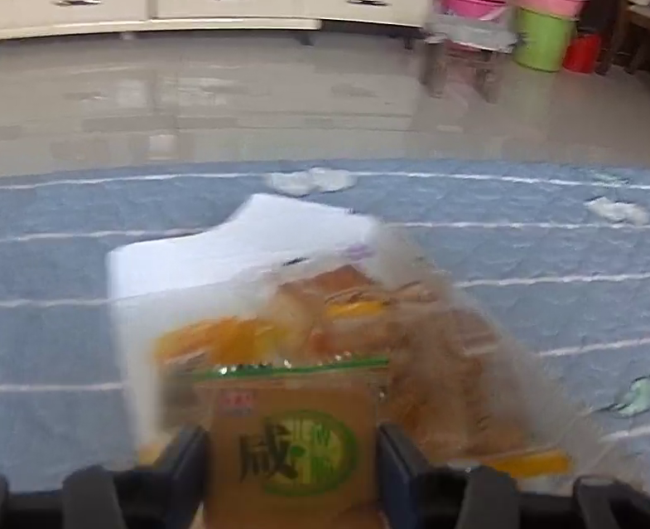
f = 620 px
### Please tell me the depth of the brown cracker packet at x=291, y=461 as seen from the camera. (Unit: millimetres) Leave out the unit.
122

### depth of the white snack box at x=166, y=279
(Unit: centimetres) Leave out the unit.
33.4

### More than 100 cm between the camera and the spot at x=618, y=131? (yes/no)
Yes

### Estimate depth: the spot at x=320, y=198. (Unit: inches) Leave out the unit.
17.1

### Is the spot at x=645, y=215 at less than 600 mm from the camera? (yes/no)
Yes

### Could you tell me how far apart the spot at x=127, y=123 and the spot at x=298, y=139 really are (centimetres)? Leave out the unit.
48.7

